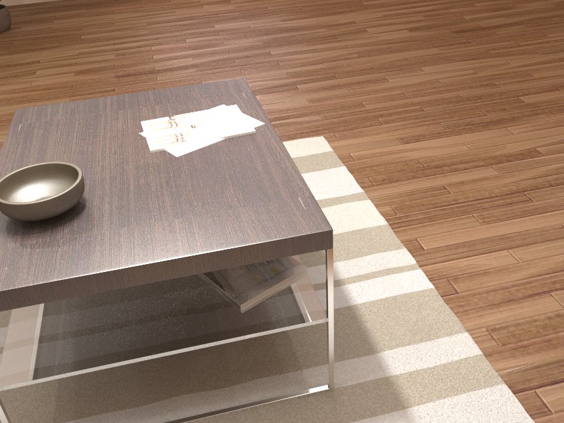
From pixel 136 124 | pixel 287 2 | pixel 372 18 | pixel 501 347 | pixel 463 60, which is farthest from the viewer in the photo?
pixel 287 2

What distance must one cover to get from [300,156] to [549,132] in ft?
4.20

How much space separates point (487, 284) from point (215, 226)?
3.57 ft

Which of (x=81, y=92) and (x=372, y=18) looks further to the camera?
(x=372, y=18)

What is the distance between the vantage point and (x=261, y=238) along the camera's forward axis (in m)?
1.35

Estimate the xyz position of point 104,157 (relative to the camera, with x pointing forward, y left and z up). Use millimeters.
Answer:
(1747, 534, 161)

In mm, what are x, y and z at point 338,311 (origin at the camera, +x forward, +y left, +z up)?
(1929, -186, -332)

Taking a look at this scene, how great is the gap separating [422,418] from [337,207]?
1.08m

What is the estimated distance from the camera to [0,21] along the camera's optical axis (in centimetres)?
525

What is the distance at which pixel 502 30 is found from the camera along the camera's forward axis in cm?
451

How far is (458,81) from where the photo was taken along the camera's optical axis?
144 inches

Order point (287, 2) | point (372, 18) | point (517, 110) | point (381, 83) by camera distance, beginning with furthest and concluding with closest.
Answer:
1. point (287, 2)
2. point (372, 18)
3. point (381, 83)
4. point (517, 110)

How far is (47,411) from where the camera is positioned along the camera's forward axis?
1643 millimetres

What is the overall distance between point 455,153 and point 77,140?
180cm

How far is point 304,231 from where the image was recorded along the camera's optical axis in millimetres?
1361

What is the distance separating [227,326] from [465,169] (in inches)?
64.0

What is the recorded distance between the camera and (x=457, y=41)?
14.2 feet

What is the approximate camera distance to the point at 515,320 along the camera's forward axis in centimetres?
186

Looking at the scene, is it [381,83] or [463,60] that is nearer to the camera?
[381,83]

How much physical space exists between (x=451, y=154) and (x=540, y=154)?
414 mm

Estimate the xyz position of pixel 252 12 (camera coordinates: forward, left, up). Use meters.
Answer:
(5.45, 0.28, 1.86)

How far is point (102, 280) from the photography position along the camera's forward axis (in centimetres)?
128

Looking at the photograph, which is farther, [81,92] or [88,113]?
[81,92]
